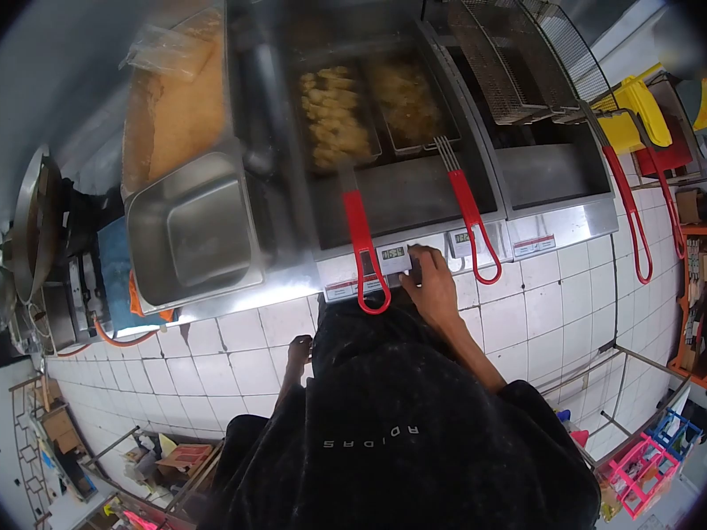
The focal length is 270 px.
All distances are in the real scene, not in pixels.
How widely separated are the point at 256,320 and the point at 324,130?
1172 mm

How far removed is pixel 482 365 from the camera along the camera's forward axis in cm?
37.2

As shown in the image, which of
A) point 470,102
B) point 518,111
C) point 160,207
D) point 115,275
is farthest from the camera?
point 115,275

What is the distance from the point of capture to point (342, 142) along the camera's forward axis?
0.611 meters

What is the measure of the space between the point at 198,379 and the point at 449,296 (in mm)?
1771

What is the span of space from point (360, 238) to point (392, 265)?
89 millimetres

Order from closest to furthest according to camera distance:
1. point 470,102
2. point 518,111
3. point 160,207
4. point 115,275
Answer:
1. point 518,111
2. point 470,102
3. point 160,207
4. point 115,275

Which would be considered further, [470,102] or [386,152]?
[386,152]

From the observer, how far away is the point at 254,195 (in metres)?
0.566

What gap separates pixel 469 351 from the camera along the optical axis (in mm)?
382

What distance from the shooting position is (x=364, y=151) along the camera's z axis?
60.4cm

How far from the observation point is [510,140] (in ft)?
2.242

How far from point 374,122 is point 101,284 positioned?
990mm

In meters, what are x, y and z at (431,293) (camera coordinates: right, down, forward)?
(0.122, 0.044, 0.410)

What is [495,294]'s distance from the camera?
1.347 m

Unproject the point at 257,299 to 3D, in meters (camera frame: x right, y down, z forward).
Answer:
(-0.208, 0.074, 0.558)

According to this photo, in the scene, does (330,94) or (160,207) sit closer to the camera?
(160,207)

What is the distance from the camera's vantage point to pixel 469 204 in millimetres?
429

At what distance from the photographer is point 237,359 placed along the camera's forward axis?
4.892ft

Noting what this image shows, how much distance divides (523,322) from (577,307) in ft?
1.497

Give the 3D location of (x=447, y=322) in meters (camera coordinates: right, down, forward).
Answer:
(0.147, 0.090, 0.398)

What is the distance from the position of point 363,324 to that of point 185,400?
1801mm
